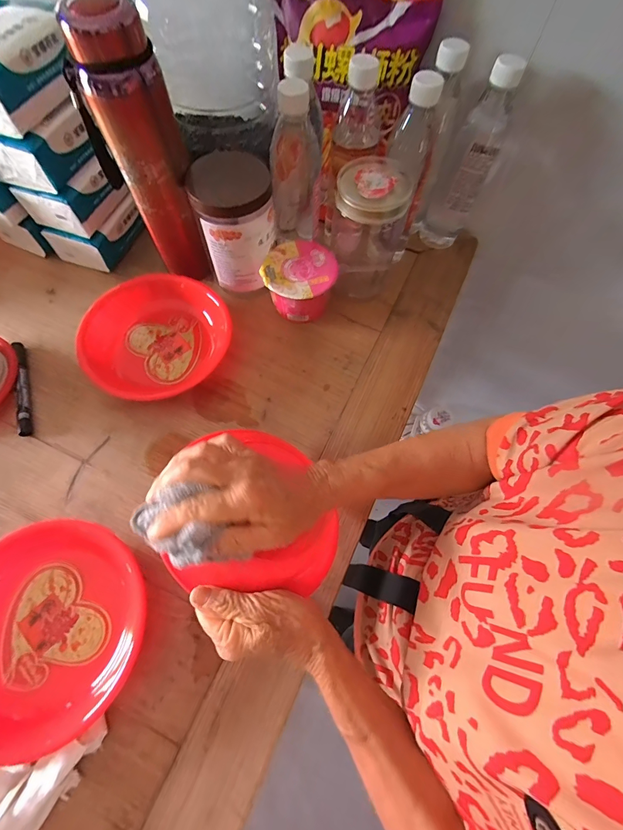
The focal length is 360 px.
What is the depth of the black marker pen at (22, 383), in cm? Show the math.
Edge pixels: (20, 342), (26, 436)
True size parallel to the image plane ≈ 12.2 cm
Apparent size = √((26 - 20)² + (436 - 342)²) = 94 px
Depth = focal length · true size / apparent size = 360 · 12.2 / 94 = 46.7 cm
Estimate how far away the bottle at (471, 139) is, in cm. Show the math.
Edge pixels: (518, 55), (431, 248)
True size parallel to the image plane ≈ 28.9 cm
Apparent size = √((518 - 431)² + (248 - 55)²) = 212 px
Depth = focal length · true size / apparent size = 360 · 28.9 / 212 = 49.1 cm
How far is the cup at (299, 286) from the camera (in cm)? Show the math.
Edge pixels: (299, 239), (299, 322)
True size parallel to the image plane ≈ 11.6 cm
Apparent size = 322 - 239 = 83 px
Depth = focal length · true size / apparent size = 360 · 11.6 / 83 = 50.3 cm
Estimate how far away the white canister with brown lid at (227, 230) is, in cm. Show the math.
Edge pixels: (224, 150), (239, 293)
True size parallel to the image plane ≈ 18.9 cm
Apparent size = √((239 - 224)² + (293 - 150)²) = 144 px
Depth = focal length · true size / apparent size = 360 · 18.9 / 144 = 47.2 cm
